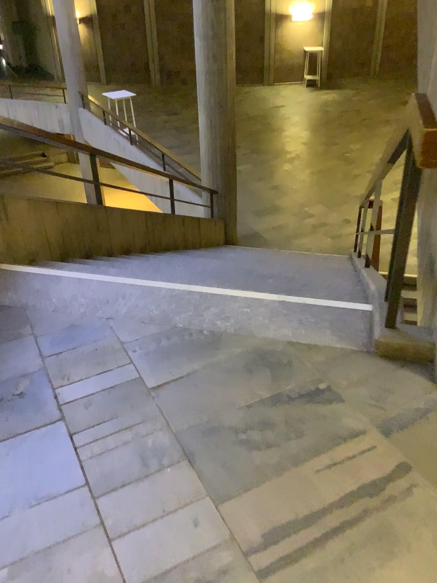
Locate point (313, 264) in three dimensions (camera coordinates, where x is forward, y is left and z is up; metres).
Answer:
(3.82, -0.68, 0.19)

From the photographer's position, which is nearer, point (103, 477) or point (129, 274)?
point (103, 477)

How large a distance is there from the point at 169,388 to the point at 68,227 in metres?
1.90

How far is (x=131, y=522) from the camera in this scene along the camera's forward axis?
4.98 feet

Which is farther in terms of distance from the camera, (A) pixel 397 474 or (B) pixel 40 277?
(B) pixel 40 277

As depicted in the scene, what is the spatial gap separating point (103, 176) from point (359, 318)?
2.63 metres

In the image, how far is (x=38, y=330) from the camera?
2294 mm

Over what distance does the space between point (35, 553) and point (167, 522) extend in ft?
1.16

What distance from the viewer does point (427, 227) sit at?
8.07ft

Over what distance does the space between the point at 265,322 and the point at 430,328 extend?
26.3 inches

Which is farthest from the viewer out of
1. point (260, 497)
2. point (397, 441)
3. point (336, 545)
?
point (397, 441)

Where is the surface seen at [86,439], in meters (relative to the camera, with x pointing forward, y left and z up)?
(1.77, 0.43, -0.48)

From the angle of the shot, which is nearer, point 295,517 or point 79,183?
point 295,517

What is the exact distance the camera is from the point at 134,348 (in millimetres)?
2174

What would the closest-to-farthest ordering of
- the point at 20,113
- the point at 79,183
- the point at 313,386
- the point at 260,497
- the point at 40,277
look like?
the point at 260,497, the point at 313,386, the point at 40,277, the point at 20,113, the point at 79,183

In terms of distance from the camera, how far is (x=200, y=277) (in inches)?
118

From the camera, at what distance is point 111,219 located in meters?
4.10

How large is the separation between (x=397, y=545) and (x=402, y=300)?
115cm

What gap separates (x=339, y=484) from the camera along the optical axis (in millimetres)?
1606

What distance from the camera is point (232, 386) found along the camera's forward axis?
77.9 inches

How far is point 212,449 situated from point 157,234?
3.16 metres

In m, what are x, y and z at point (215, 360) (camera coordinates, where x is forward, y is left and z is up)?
(2.10, 0.01, -0.27)

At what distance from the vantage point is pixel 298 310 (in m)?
2.35
